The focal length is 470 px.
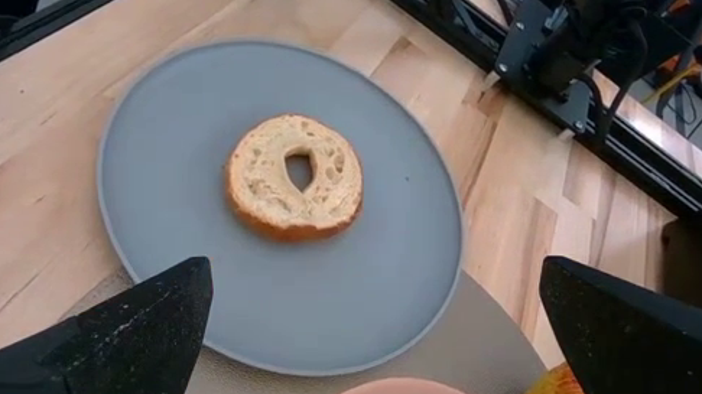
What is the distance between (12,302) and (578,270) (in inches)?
10.47

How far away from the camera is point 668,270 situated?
1.596ft

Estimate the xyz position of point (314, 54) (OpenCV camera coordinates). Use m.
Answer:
(-0.033, -0.127, 0.411)

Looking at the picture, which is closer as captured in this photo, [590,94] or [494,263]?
[494,263]

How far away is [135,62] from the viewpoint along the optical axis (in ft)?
1.132

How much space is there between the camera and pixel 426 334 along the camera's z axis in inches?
13.15

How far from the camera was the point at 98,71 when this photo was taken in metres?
0.328

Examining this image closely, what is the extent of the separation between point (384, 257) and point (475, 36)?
1.023ft

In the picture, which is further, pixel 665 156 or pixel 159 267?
pixel 665 156

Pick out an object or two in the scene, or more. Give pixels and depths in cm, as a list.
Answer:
- bagel (295, 172): 34.5 cm

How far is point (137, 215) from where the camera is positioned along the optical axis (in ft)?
0.920

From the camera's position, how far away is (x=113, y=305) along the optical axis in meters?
0.075

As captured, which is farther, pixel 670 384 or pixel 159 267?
pixel 159 267

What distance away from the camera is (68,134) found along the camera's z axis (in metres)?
0.294

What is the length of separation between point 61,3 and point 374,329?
13.21 inches

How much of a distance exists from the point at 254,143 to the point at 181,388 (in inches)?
9.95

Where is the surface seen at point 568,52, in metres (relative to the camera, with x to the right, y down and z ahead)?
(0.230, -0.153, 0.493)

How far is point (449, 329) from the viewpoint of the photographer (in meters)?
0.345
